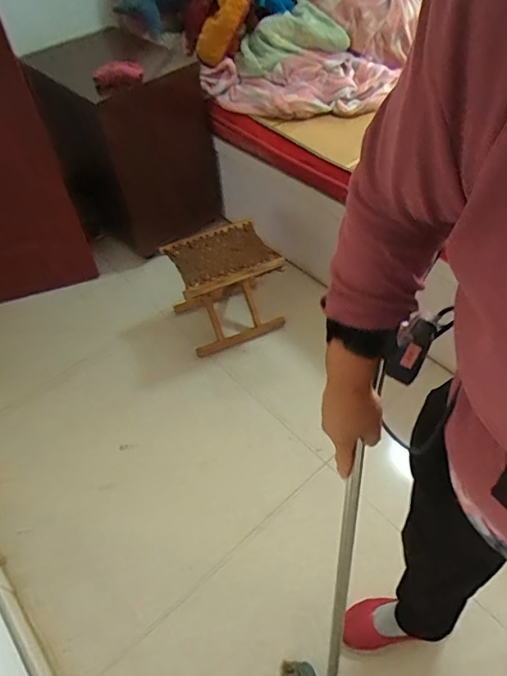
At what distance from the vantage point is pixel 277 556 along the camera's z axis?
1.14m

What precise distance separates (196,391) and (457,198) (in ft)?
4.16

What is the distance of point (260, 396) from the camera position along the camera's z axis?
146.4 centimetres

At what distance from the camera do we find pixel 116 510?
1.26 metres

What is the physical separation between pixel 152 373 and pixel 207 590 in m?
0.81

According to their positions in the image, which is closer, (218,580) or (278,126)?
(218,580)

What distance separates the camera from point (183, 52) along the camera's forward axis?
1473 millimetres

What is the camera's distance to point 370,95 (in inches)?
60.69

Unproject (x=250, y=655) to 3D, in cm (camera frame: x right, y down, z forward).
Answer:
(-0.6, 69.1, 102.6)

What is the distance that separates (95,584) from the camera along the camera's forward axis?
1.15 m

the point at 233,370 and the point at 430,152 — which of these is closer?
the point at 430,152

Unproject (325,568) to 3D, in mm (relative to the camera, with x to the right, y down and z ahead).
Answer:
(172, 553, 1127)

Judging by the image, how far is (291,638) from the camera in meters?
1.05

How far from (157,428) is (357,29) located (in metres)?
1.42

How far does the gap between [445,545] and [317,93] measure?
1373mm

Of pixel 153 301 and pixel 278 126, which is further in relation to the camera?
pixel 153 301

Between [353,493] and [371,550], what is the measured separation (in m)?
0.63

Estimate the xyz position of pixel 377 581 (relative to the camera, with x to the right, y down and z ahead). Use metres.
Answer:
(0.296, 0.580, 1.122)

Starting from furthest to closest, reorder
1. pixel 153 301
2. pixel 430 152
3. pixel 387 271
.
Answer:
1. pixel 153 301
2. pixel 387 271
3. pixel 430 152

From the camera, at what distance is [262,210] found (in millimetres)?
1523

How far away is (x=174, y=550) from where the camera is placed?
3.972 feet

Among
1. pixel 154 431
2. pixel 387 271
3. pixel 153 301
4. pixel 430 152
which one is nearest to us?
pixel 430 152

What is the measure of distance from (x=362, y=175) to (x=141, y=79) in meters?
1.33
